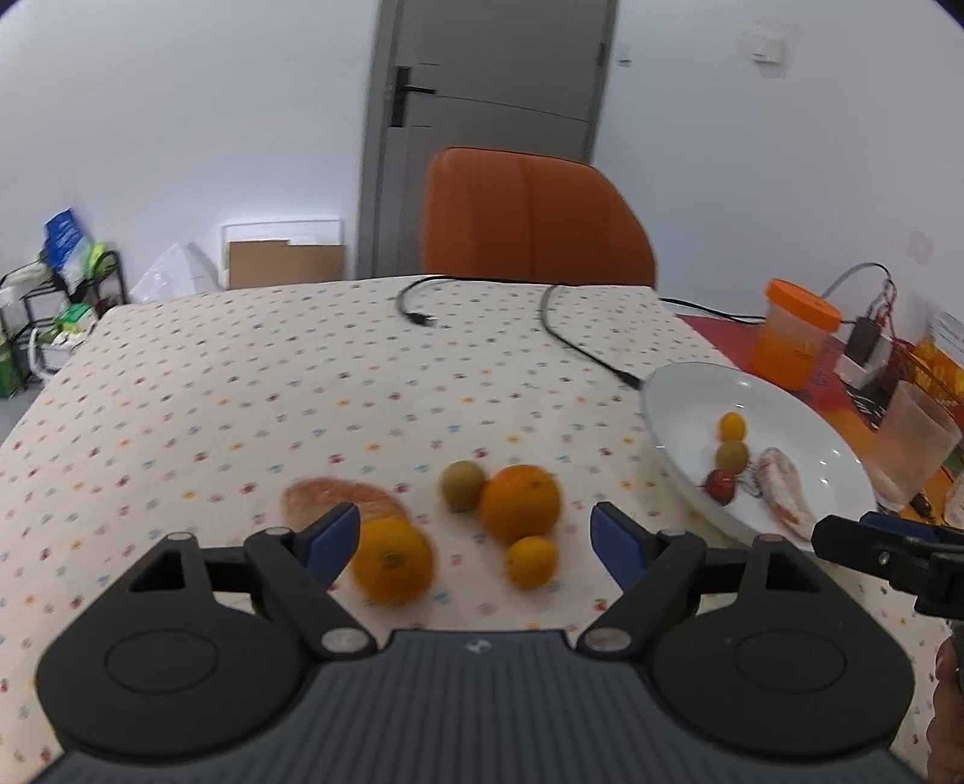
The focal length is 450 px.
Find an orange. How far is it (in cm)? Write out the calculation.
Location: (520, 502)
Endpoints: (478, 514), (559, 490)
Size in pixels = sqrt((559 - 478)^2 + (514 - 490)^2) = 84 px
True size ≈ 4.2 cm
Distance from the camera = focal length * true size / size in pixels = 450 * 4.2 / 84 = 22.5 cm
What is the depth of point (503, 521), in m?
0.215
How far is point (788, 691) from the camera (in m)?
0.040
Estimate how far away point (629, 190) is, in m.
1.395
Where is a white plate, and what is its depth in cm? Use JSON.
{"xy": [684, 395], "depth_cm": 33.1}
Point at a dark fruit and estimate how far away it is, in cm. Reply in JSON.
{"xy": [721, 483], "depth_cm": 24.6}
